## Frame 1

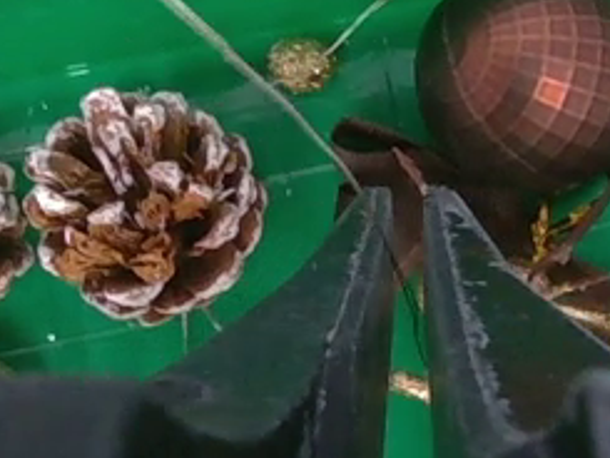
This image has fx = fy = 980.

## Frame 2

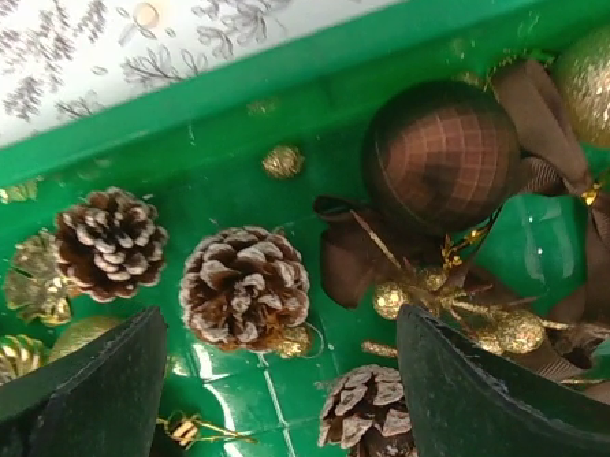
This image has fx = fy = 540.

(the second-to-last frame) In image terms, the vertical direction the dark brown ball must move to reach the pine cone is down.
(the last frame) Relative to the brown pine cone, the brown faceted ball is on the right in the image.
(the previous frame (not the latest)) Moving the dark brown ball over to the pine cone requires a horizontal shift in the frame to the left.
